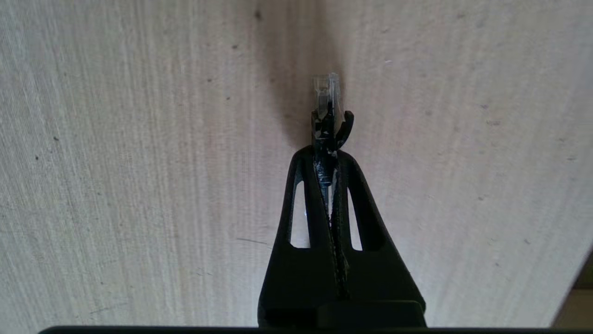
1. is point column 52, row 21 nearer to camera compared to point column 478, row 246
[A] Yes [B] No
A
2. does the camera sit more than 5 cm from point column 352, row 25
[A] No [B] Yes
B
3. Estimate the camera's range to point column 369, row 128.
[A] 21.4 cm [B] 12.2 cm
B
